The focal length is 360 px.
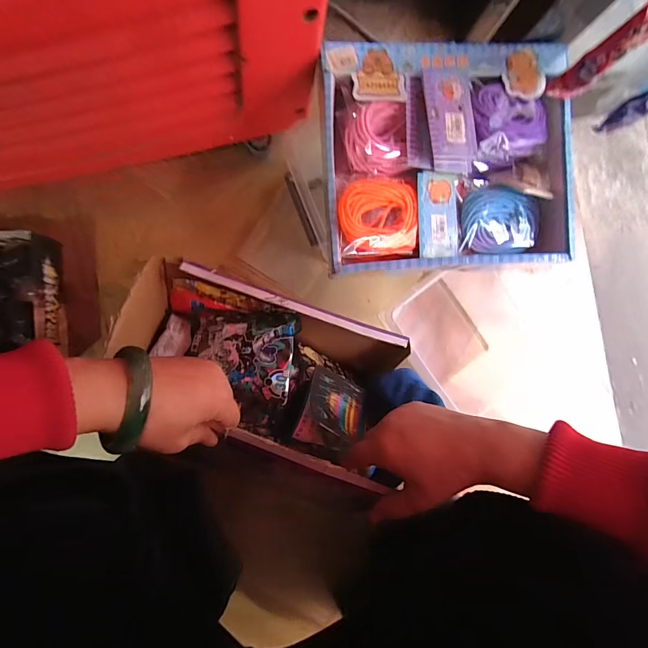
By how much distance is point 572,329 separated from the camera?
25.93 inches

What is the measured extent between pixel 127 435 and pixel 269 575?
460mm

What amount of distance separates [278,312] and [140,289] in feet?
0.51

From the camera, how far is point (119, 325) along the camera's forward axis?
352 mm

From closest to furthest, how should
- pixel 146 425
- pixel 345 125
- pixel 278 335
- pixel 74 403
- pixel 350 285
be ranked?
pixel 74 403 → pixel 146 425 → pixel 345 125 → pixel 278 335 → pixel 350 285

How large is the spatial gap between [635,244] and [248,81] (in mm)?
718

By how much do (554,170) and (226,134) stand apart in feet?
1.25

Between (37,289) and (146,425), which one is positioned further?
(37,289)

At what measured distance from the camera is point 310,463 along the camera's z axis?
12.50 inches

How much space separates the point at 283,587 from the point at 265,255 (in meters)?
0.52

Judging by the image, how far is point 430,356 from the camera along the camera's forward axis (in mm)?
593

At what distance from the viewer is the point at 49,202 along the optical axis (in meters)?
0.52

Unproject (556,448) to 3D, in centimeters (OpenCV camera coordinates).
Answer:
(16.5, 8.8, 25.5)

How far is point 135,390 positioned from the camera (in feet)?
0.77

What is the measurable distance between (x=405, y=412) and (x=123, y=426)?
0.22 m

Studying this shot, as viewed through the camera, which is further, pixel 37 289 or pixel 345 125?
pixel 37 289

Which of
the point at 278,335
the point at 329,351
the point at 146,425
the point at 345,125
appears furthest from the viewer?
the point at 329,351

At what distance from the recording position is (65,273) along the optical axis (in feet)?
1.71

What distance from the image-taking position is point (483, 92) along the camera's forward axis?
1.214 ft

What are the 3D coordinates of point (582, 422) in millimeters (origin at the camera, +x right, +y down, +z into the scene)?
(478, 182, 667)

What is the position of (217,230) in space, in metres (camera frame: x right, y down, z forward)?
(-0.163, -0.143, 0.549)

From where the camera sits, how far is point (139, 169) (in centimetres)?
51.8

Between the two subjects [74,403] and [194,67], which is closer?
[74,403]
